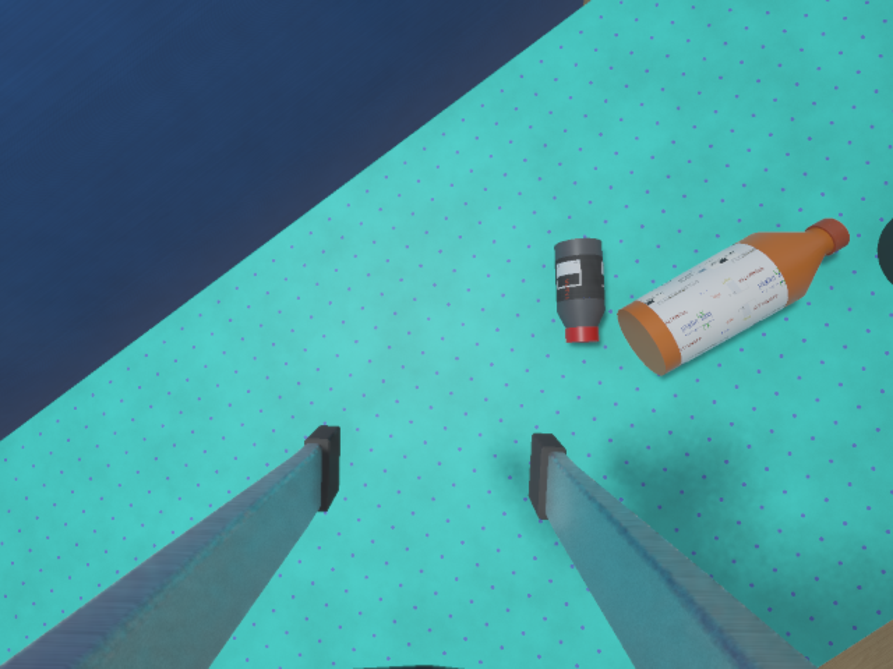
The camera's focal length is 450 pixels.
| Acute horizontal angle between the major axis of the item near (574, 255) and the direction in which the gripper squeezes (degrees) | 86 |
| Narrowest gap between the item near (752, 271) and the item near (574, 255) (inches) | 0.4 |
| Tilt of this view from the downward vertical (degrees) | 7 |
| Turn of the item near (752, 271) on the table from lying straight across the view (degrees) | 30 |
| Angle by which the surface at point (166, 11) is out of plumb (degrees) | 0 |
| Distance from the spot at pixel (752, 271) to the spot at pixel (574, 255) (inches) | 5.5 |
